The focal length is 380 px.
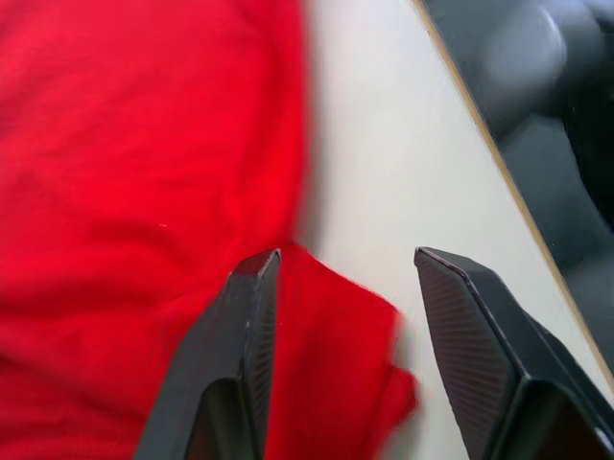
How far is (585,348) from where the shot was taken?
120mm

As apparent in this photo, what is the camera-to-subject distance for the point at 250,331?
0.209ft

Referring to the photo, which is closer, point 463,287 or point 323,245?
point 463,287

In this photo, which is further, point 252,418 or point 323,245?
point 323,245

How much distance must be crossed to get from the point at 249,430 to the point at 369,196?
0.11m

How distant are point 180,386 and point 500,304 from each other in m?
0.06

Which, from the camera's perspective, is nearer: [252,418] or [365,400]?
[252,418]

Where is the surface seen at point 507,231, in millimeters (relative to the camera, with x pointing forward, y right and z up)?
(142, 75, -1)

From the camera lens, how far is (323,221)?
0.495ft

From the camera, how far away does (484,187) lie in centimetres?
15.2

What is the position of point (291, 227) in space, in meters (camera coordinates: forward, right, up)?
(0.143, -0.006, 0.001)

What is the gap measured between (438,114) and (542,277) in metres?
0.08

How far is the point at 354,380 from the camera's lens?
0.10 meters

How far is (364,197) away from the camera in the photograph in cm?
15.6

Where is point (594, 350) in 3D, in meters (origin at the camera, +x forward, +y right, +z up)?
(0.119, 0.092, -0.039)

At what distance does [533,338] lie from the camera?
6.1 cm

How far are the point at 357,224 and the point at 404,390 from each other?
65 millimetres

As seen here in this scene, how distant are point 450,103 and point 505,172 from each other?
0.04 metres

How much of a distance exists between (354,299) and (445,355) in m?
0.05

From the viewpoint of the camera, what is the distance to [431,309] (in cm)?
8.8

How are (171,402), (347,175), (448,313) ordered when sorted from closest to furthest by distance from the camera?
1. (171,402)
2. (448,313)
3. (347,175)

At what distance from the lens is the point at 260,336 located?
0.07 m

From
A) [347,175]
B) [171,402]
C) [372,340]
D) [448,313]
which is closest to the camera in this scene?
[171,402]
